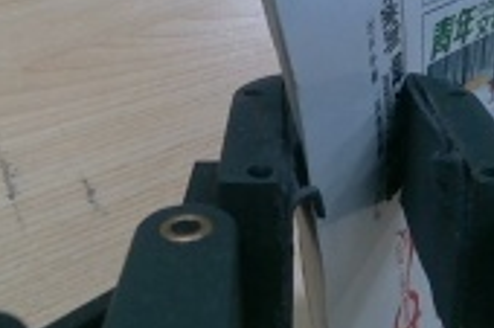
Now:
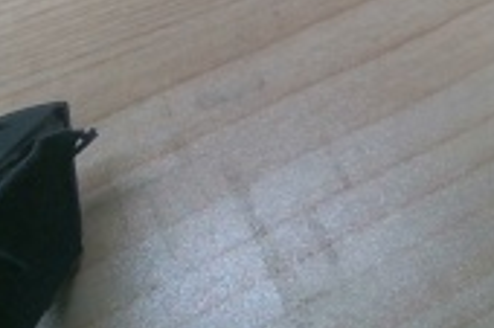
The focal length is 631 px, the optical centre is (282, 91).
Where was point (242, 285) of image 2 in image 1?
out of view
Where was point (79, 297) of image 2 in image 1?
out of view
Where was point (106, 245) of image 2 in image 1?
out of view
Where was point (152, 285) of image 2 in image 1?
out of view
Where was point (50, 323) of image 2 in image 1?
out of view
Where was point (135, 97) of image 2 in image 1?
out of view
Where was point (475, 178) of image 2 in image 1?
out of view
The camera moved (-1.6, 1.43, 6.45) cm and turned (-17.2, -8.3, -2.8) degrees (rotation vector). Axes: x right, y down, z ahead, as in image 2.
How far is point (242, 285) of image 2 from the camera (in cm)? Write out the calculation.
Same point in image 1: out of view, so can't triangulate
Depth ≈ 9.7 cm
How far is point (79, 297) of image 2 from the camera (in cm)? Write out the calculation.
Same point in image 1: out of view, so can't triangulate
Depth ≈ 9.6 cm
